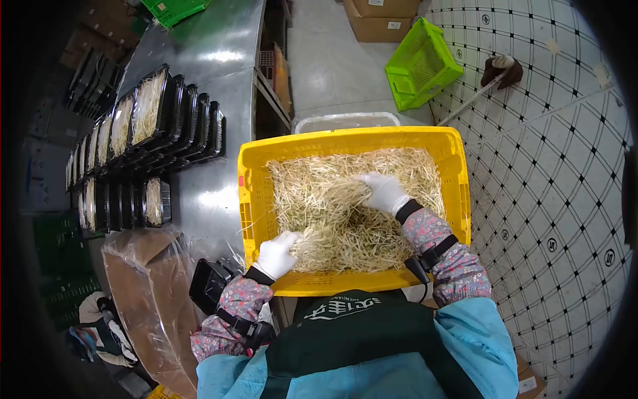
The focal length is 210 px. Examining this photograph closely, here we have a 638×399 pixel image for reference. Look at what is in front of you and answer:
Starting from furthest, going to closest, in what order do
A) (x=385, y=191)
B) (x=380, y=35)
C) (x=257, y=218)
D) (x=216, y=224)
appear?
1. (x=380, y=35)
2. (x=216, y=224)
3. (x=257, y=218)
4. (x=385, y=191)

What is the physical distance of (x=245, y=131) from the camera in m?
0.566

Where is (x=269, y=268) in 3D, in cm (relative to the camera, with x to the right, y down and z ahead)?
(-12.5, 15.5, 41.3)

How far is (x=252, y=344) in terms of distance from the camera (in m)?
0.326

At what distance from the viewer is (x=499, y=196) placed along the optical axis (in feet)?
2.505

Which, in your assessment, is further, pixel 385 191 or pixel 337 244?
pixel 337 244

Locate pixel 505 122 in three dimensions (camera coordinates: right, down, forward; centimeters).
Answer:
(79.6, -33.0, 59.8)

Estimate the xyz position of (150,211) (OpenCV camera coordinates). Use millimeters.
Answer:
(-629, 49, 525)

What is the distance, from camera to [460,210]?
44.7 centimetres

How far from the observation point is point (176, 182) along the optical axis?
0.586 meters

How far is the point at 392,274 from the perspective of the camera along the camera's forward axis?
511mm

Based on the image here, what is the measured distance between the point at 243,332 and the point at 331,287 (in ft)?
0.800

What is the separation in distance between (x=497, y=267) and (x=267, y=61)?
1760 millimetres

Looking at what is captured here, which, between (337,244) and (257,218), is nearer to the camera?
(257,218)

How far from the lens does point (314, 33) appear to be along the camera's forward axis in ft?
4.549

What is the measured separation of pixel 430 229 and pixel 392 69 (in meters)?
1.473

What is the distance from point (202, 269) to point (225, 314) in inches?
14.25

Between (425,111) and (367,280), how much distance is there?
1.338 m

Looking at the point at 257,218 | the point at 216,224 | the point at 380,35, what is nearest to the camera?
the point at 257,218

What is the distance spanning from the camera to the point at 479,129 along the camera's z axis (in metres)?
0.817

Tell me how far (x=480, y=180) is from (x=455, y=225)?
27.39 inches

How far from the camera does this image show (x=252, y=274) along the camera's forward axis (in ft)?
1.329
